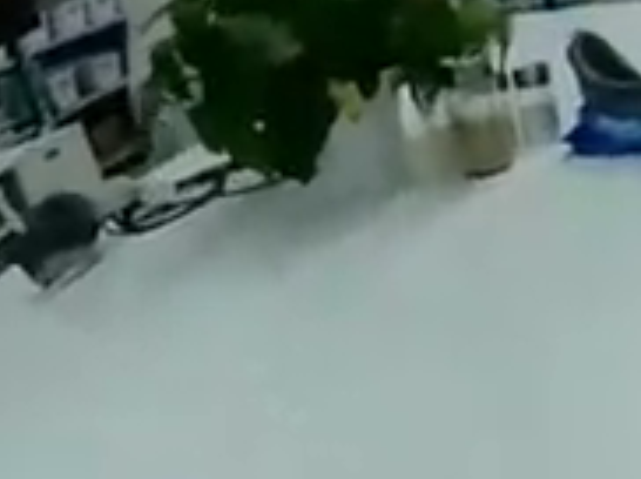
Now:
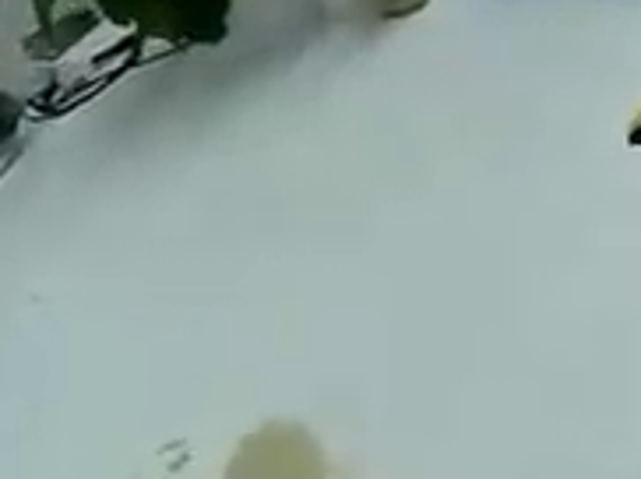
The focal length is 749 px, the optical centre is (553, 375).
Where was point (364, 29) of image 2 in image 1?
[448, 186]
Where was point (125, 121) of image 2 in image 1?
[209, 245]
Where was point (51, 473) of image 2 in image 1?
out of view
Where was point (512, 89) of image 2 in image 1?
[596, 249]
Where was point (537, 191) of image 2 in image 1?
[623, 341]
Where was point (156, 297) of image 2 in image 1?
[244, 410]
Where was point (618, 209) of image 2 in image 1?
out of view
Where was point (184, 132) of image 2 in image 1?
[272, 263]
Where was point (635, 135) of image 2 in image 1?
out of view
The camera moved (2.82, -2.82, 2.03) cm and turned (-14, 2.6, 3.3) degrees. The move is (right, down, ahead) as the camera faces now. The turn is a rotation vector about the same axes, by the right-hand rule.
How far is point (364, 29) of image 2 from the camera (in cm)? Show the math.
Match in image 1: (448, 186)
Lens distortion: too large to triangulate
Depth ≈ 66.7 cm
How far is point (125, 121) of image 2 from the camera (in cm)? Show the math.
Match in image 1: (209, 245)
Lens distortion: too large to triangulate
Depth ≈ 67.8 cm
